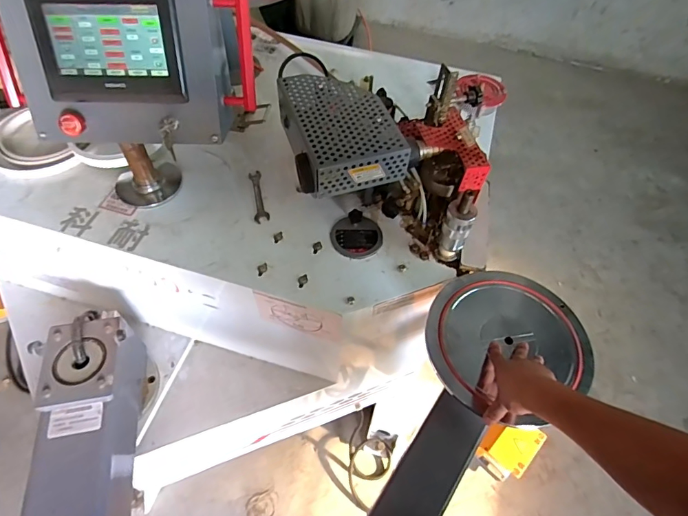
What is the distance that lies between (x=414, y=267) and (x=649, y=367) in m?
1.52

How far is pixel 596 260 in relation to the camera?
208.9 cm

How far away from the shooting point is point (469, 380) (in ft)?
2.56

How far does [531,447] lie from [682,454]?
1089mm

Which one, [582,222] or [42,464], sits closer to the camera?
[42,464]

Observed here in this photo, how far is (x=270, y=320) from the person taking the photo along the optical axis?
0.93m

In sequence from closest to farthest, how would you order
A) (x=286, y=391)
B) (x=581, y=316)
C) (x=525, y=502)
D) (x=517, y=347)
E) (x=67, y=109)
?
(x=67, y=109) → (x=517, y=347) → (x=286, y=391) → (x=525, y=502) → (x=581, y=316)

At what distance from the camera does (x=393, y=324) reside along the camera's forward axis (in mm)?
1651

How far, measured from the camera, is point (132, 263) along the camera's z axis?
927 millimetres

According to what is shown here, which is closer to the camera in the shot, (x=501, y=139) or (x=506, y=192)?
(x=506, y=192)

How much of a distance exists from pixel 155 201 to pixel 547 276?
5.739 feet

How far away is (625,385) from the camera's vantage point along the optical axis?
1769 mm

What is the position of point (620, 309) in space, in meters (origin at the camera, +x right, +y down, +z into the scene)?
(1.228, 0.230, 1.917)

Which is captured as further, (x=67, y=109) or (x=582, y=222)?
(x=582, y=222)

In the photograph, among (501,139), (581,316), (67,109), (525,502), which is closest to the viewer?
(67,109)

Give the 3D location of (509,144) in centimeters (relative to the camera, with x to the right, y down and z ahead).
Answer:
(102.8, -70.7, 268.4)

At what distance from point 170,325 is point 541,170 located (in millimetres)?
2272

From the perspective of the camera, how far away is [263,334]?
997mm

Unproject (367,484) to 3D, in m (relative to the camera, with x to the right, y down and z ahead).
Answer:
(0.079, 0.752, 1.437)

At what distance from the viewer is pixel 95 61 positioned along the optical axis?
0.60 m

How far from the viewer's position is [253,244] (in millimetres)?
893

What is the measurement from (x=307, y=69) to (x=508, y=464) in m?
1.37

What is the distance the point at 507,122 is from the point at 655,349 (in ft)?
4.95
